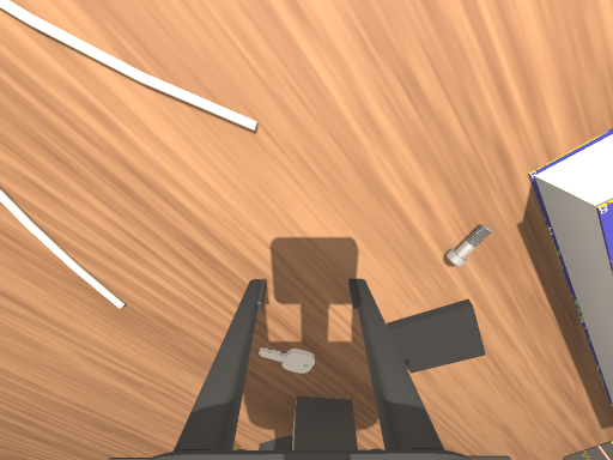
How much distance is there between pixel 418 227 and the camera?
138mm

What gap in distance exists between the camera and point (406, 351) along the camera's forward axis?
180 mm

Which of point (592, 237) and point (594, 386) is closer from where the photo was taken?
point (592, 237)

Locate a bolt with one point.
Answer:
(468,246)

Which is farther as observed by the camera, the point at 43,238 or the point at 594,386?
the point at 594,386

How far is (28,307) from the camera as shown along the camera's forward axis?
0.175 metres

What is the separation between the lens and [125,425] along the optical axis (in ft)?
0.833

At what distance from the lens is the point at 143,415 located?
9.56 inches

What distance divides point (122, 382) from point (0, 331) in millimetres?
88

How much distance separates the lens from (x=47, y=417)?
24.9cm

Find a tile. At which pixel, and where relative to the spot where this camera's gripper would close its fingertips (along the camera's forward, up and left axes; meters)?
(438, 337), offset (0.017, -0.038, -0.083)

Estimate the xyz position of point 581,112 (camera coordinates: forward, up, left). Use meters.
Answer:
(0.109, 0.047, -0.110)

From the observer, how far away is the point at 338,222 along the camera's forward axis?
137 mm

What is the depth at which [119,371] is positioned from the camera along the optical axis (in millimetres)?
209

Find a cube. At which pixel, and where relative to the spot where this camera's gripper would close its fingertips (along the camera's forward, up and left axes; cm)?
(323, 424), offset (4.9, -11.6, -1.2)

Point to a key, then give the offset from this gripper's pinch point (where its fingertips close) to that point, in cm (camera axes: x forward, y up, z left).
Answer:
[291, 358], offset (3.4, -6.0, 1.1)

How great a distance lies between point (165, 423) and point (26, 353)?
125mm

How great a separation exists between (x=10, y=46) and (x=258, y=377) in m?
0.224

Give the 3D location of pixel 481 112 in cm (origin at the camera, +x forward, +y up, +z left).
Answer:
(11.0, 4.8, -7.1)

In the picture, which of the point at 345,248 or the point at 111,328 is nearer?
the point at 345,248

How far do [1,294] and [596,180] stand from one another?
1.019ft
